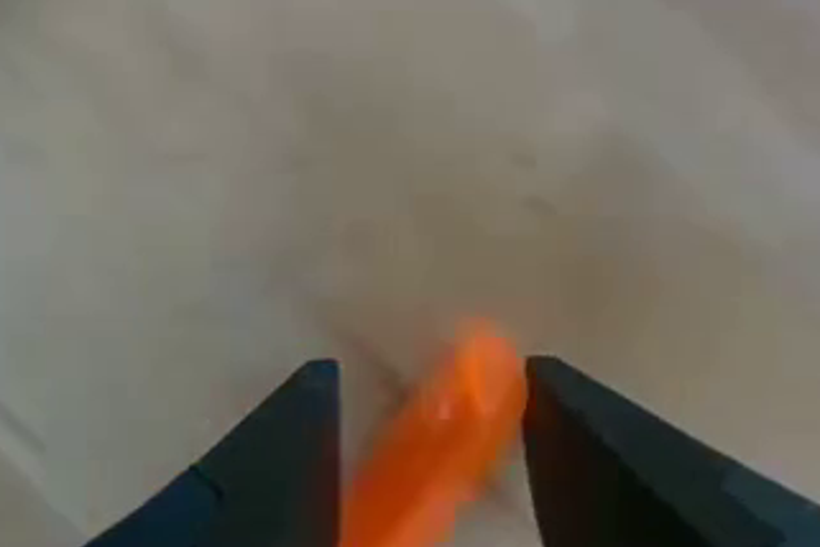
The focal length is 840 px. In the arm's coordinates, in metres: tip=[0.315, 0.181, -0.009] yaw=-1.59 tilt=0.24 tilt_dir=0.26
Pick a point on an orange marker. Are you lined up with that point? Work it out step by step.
Orange marker: at (422, 469)
Spot straight below the gripper: (449, 401)
Error right in the image ≈ -0.003 m
Error up in the image ≈ -0.007 m
Image right, in the arm's axes = (cos(yaw), sin(yaw)) = (cos(-1.59), sin(-1.59)) = (-0.019, -1.000)
Image up, in the arm's axes = (-sin(yaw), cos(yaw)) = (1.000, -0.019)
Move = error right × image right + error up × image up = -0.003 × (-0.019, -1.000) + (-0.007) × (1.000, -0.019) = (-0.007, 0.003) m
Goal = tip + move = (0.315, 0.181) + (-0.007, 0.003) = (0.308, 0.184) m
Distance to move = √((-0.007)² + 0.003²) = 0.008 m
Lined up (within 0.02 m)? 0.008 < 0.02, so yes
